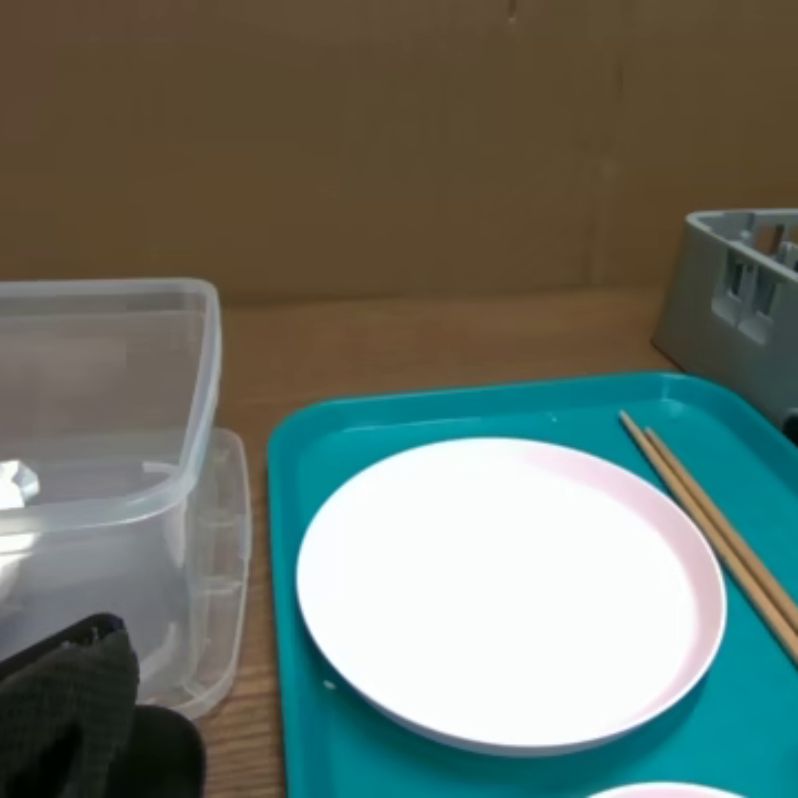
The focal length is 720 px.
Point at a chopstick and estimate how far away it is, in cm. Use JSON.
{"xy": [779, 610], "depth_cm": 33.0}
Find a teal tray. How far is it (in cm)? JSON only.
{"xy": [734, 741], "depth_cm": 27.2}
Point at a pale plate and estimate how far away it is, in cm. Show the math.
Pixel: (513, 599)
Endpoints: (300, 597), (723, 597)
Size in pixels = 723 - 300 = 423 px
Real size ≈ 18.1 cm
Depth = focal length * real size / size in pixels = 720 * 18.1 / 423 = 30.8 cm
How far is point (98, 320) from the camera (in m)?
0.348
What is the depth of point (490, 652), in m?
0.298
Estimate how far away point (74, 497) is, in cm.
36.5
